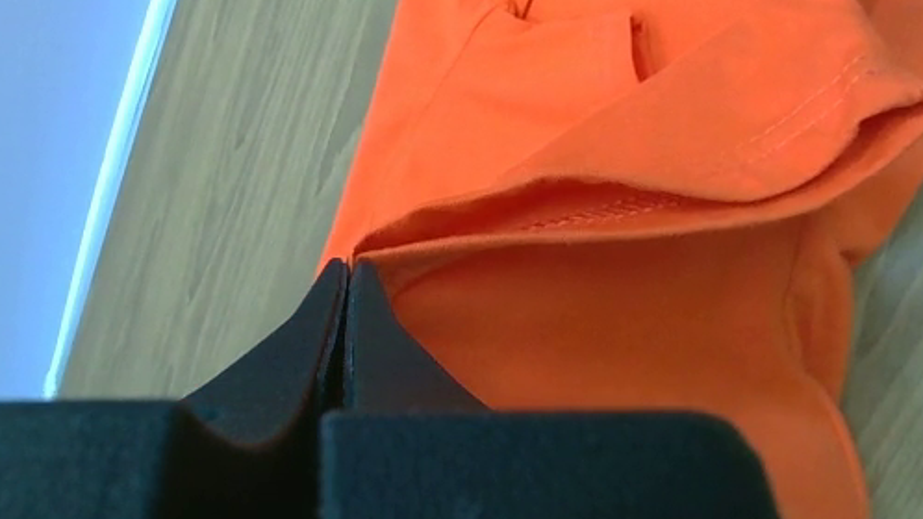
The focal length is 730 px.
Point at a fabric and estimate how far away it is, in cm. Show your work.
Location: (588, 75)
Opposite edges: (377, 86), (922, 179)
Size in the image = √((922 - 377)² + (179 - 86)²) = 553 px
Actual size ≈ 25.5 cm
Distance = focal length × actual size / size in the image = 730 × 25.5 / 553 = 33.7 cm
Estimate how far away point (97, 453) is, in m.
0.032
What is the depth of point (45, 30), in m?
0.579
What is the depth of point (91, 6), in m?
0.593
